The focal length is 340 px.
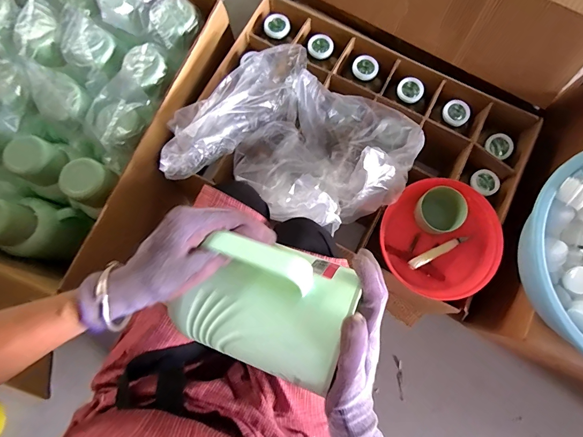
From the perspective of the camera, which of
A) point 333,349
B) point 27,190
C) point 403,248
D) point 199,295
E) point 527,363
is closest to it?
point 333,349

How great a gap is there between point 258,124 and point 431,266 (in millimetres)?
450

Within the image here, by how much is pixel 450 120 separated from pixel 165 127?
1.980 feet

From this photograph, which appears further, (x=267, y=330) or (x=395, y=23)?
(x=395, y=23)

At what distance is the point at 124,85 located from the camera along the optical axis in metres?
0.690

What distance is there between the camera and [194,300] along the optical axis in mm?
332

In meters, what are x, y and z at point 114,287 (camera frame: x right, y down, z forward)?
(-0.148, 0.059, 0.302)

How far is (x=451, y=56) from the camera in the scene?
75.1 cm

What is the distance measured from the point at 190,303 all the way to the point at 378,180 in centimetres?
36.4

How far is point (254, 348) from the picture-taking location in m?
0.324

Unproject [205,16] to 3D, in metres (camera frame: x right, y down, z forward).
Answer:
(-0.180, -0.430, 0.744)

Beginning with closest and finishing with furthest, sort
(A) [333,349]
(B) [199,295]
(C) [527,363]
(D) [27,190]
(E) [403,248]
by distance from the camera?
1. (A) [333,349]
2. (B) [199,295]
3. (E) [403,248]
4. (D) [27,190]
5. (C) [527,363]

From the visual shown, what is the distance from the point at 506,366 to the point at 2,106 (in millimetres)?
1279

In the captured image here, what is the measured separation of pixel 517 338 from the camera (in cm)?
59.1

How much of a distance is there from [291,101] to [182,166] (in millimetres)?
248

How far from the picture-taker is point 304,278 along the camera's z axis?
30.8 centimetres

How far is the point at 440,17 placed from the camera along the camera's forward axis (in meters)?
0.703

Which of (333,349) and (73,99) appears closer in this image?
(333,349)

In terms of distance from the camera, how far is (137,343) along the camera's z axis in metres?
0.468

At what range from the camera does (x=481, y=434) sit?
86.9cm

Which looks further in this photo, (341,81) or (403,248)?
(341,81)

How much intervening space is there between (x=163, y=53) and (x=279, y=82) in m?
0.246

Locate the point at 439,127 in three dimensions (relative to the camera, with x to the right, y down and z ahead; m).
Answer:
(0.335, -0.205, 0.739)
